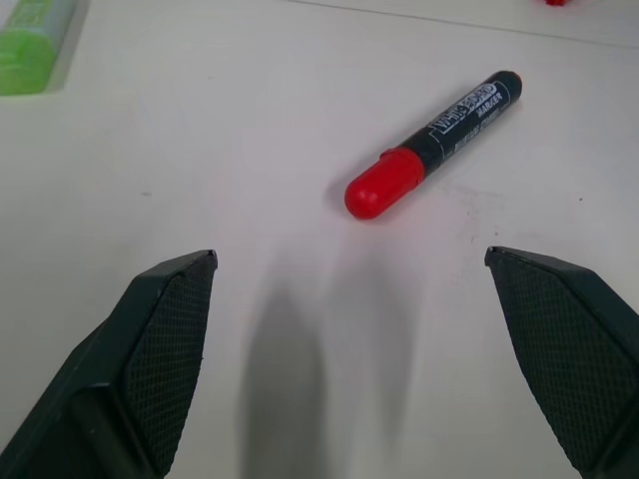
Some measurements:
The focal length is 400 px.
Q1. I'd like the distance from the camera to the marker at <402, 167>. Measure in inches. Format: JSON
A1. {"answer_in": 6.3}

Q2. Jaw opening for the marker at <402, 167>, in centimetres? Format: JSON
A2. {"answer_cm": 1.7}

